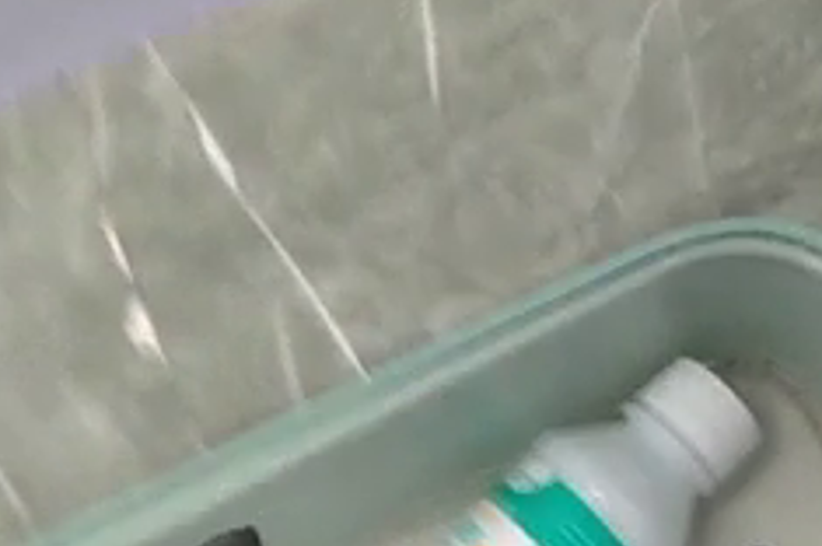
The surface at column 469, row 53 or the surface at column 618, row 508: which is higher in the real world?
The surface at column 618, row 508 is higher.

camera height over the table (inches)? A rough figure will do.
The camera is at 14 inches.

